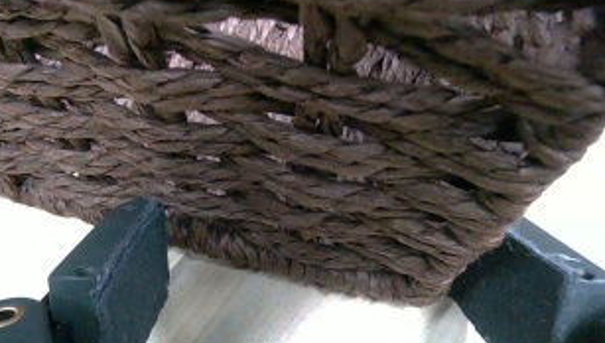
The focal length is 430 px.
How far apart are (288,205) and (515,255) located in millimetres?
42

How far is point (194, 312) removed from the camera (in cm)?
10.2

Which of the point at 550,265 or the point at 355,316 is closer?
the point at 550,265

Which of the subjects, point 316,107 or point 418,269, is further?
point 418,269

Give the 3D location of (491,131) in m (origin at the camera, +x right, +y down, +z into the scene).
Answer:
(0.028, -0.006, 0.066)

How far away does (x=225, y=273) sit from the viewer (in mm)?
108

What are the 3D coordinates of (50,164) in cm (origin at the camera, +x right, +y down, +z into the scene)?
(-6.1, -0.2, 10.0)

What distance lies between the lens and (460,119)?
0.064 metres

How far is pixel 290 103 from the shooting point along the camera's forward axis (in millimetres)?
73

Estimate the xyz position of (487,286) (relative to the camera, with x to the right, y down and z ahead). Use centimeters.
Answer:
(3.3, 2.1, 7.8)

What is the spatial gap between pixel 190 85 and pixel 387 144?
35 mm

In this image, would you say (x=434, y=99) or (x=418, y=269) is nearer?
(x=434, y=99)

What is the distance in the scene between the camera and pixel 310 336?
100mm

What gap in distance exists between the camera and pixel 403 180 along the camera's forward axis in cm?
7.6

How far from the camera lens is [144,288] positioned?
0.073 metres

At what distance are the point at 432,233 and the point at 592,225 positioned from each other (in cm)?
6.9

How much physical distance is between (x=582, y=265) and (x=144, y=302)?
0.228 ft

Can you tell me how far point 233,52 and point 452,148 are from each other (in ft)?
0.118

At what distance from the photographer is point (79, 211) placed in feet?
0.348

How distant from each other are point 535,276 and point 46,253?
0.111 metres

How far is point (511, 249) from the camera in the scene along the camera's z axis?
7.2cm
